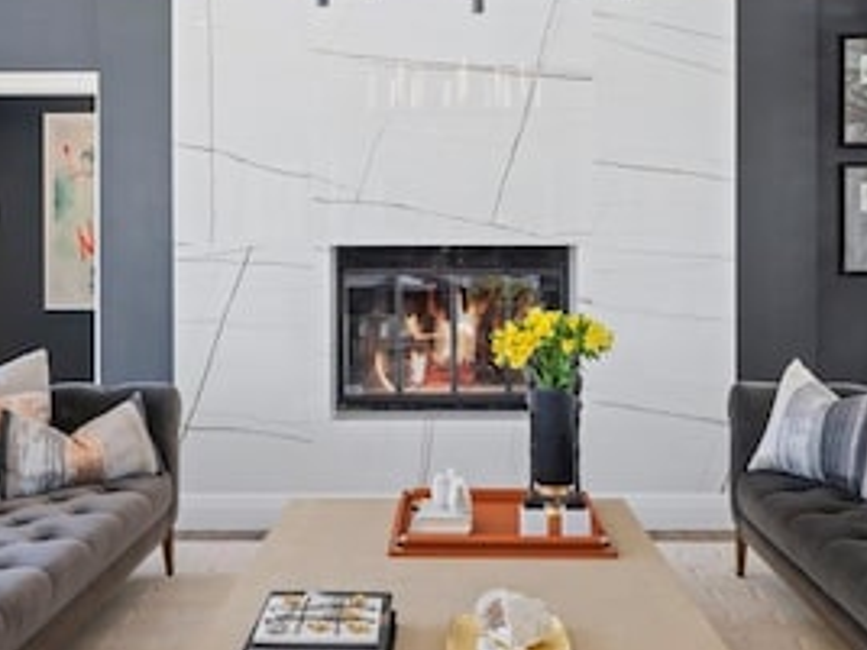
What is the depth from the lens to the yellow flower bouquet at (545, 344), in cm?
316.8
